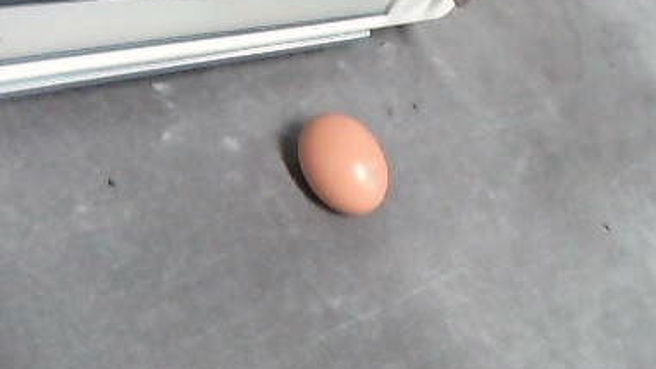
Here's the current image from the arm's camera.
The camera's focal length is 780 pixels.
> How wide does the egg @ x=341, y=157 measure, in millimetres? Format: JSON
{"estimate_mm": 58}
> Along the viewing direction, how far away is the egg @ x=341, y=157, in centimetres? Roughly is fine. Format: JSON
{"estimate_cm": 41}
